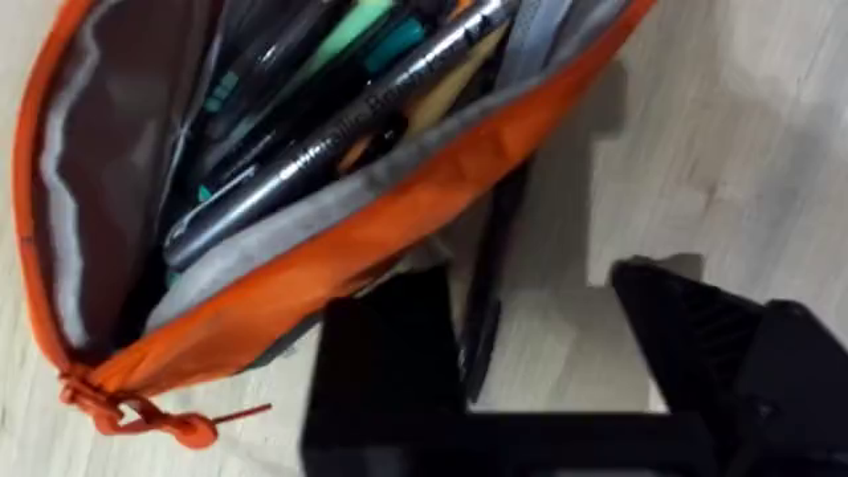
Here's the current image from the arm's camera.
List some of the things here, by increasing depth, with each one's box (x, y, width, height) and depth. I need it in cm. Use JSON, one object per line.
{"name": "orange pencil case", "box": [12, 0, 641, 448], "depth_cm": 10.9}
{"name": "black pen", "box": [164, 0, 357, 270], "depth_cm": 15.7}
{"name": "black pen", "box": [196, 0, 256, 197], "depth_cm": 16.2}
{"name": "black pen", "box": [203, 0, 148, 140], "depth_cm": 16.4}
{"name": "green pen", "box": [280, 0, 114, 98], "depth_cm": 16.5}

